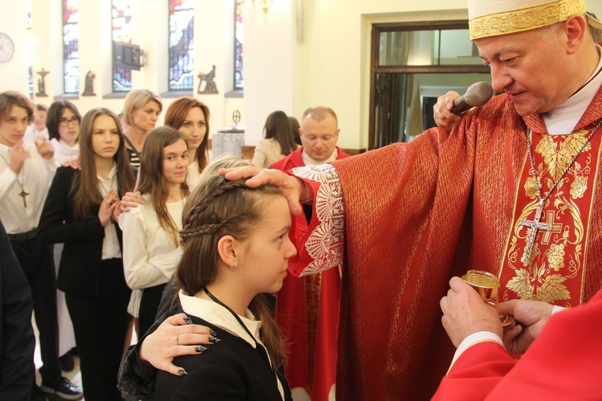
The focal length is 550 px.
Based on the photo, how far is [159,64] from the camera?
12.8 meters

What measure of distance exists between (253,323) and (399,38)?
5.78 metres

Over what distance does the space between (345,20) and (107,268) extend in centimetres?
449

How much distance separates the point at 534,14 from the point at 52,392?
11.6ft

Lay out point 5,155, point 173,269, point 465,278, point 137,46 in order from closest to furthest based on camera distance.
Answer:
point 465,278 < point 173,269 < point 5,155 < point 137,46

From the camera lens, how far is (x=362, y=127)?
262 inches

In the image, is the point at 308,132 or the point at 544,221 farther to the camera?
the point at 308,132

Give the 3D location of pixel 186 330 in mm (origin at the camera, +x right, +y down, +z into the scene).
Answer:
(-291, 331, 1396)

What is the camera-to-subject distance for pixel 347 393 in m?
1.83

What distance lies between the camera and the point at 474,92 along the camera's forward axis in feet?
5.23

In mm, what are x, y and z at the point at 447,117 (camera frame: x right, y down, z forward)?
(469, -265, 1756)

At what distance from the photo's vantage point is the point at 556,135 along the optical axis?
162 cm

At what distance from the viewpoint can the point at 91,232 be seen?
9.96ft

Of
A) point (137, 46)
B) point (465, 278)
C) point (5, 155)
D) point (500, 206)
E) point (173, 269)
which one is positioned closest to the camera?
point (465, 278)

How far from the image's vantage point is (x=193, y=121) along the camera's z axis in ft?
12.9

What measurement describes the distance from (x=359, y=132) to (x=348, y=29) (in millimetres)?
1221

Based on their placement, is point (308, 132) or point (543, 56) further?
point (308, 132)

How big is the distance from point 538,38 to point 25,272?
3.28m

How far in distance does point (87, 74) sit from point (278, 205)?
13.2 meters

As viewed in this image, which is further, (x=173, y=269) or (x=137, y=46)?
(x=137, y=46)

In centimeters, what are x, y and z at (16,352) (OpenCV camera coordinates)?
(-103, 55, 199)

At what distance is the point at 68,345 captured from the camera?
4.05m

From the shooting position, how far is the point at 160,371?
4.57 feet
